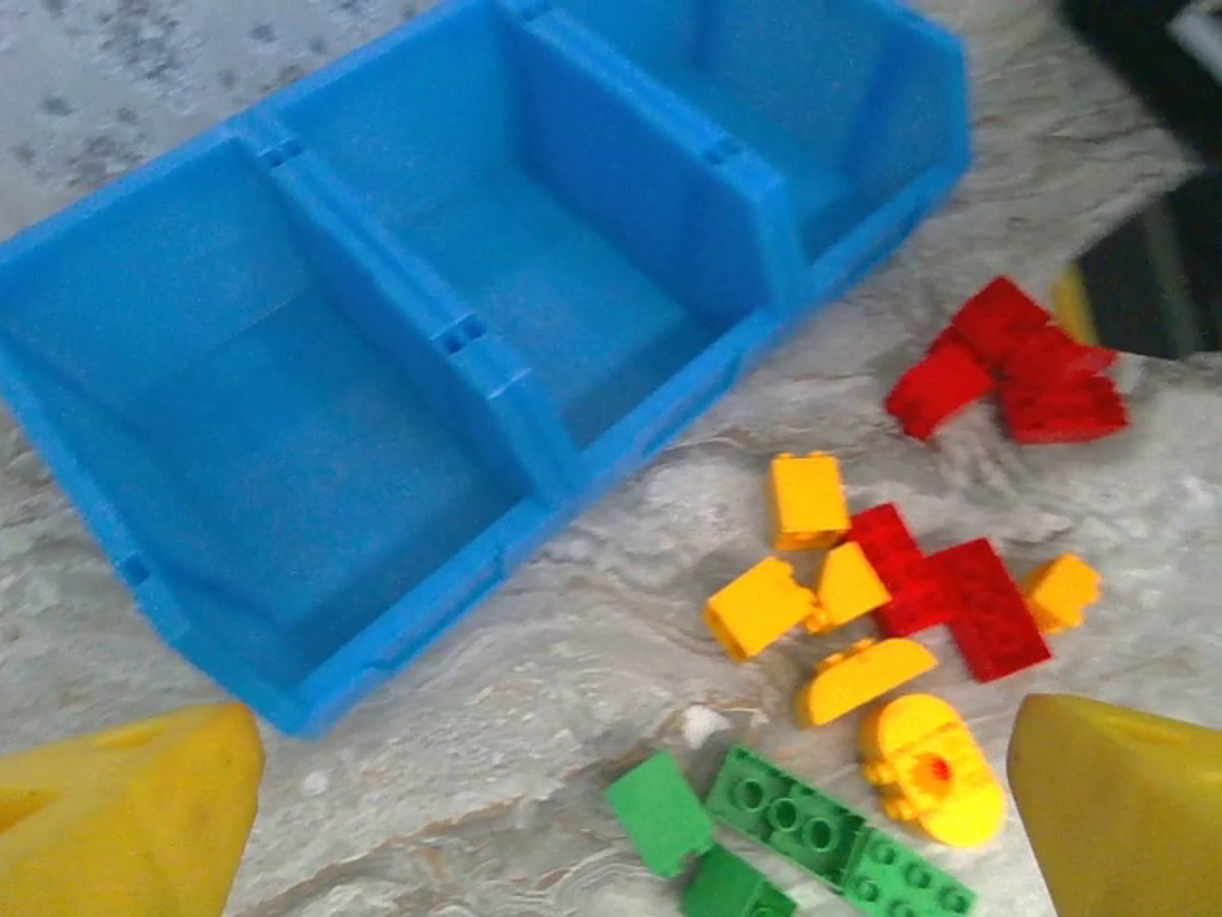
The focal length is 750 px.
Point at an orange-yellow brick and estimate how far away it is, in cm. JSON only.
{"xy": [749, 616], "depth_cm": 34.3}
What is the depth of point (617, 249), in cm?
45.5
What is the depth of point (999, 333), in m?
0.415
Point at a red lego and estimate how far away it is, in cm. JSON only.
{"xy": [999, 639], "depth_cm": 35.4}
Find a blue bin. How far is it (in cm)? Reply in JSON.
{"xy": [333, 358], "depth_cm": 42.3}
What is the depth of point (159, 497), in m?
0.353
